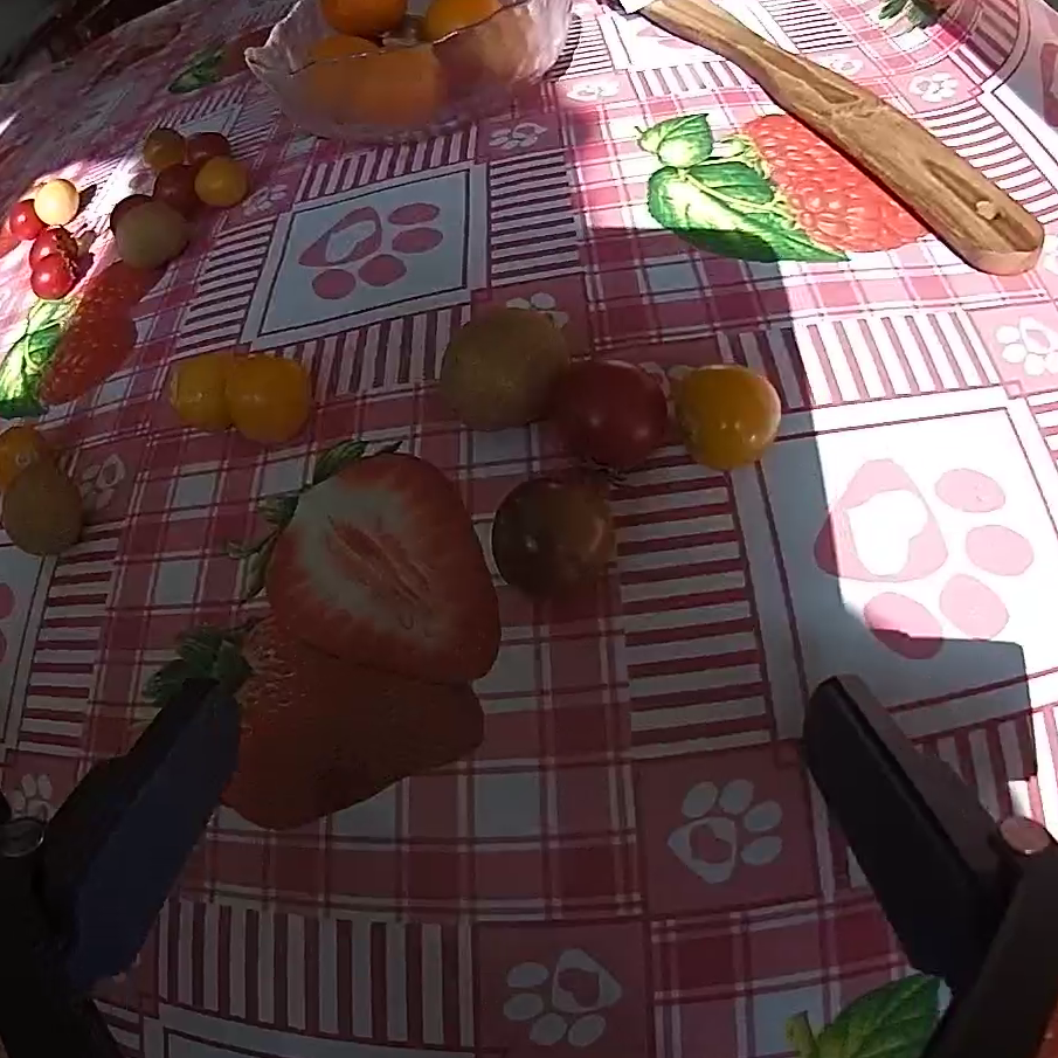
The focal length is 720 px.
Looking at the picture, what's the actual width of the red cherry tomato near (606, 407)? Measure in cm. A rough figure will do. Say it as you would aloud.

two centimetres

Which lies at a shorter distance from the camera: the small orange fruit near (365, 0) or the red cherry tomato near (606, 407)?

the red cherry tomato

